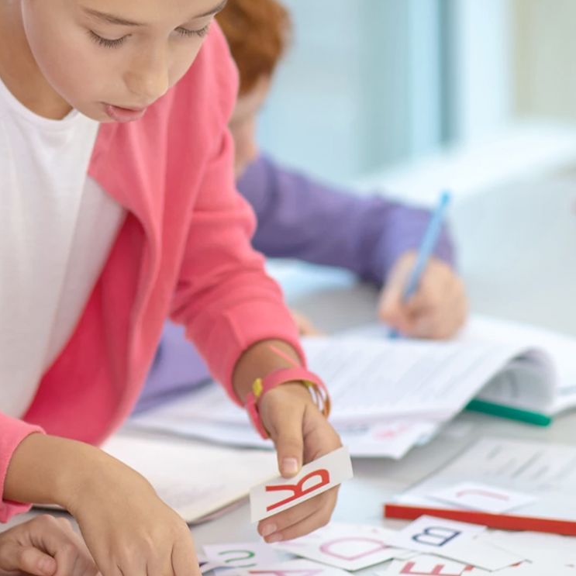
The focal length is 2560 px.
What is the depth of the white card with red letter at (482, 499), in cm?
177.9
